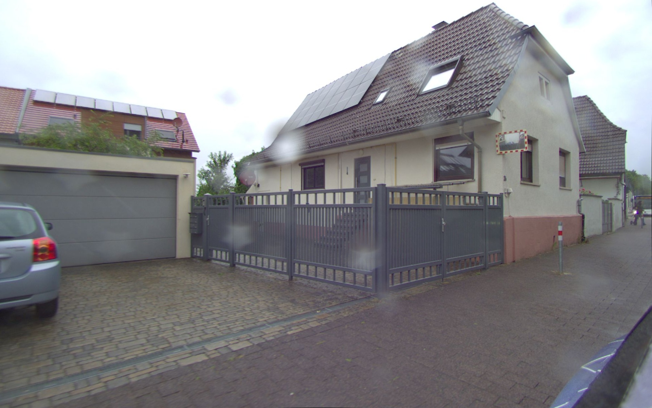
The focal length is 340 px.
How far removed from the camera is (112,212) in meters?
8.37

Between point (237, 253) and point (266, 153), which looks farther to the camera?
point (266, 153)

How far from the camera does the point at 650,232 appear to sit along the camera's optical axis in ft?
56.9

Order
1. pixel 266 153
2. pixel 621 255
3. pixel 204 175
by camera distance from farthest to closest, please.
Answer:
pixel 204 175
pixel 266 153
pixel 621 255

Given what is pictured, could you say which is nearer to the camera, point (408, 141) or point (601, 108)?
point (408, 141)

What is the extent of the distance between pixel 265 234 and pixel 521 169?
22.8 ft

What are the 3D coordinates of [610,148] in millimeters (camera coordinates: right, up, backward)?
(19416, 3339, -22682)

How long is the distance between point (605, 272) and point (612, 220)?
14.7 m

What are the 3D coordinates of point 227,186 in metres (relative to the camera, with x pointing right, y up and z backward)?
(-5.88, 0.81, -20.99)

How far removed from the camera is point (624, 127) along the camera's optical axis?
75.3ft

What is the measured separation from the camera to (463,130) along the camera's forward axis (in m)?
9.16

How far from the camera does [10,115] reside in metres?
23.1

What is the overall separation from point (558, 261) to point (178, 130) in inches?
1145

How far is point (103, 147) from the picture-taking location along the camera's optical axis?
591 inches

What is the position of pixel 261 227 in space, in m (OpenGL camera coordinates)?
(-1.31, -0.58, -7.28)

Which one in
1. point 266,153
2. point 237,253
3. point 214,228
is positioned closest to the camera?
point 237,253

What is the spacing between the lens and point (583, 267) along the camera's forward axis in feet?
25.0

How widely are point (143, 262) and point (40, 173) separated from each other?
9.54 feet

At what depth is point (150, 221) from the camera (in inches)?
350

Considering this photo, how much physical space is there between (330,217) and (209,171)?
54.4 ft

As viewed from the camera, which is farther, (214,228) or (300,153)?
(300,153)

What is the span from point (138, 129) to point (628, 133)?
115 ft

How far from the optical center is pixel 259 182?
62.7ft
